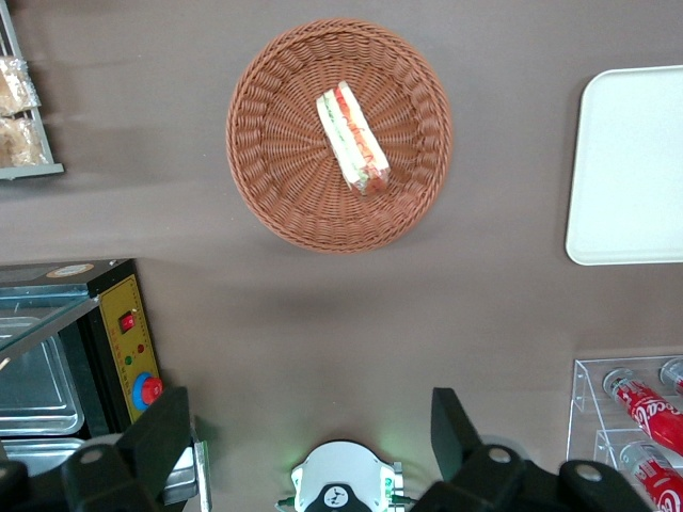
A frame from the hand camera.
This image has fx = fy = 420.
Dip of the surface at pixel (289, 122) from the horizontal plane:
2°
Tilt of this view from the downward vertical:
17°
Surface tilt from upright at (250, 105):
32°
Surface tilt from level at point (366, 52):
60°
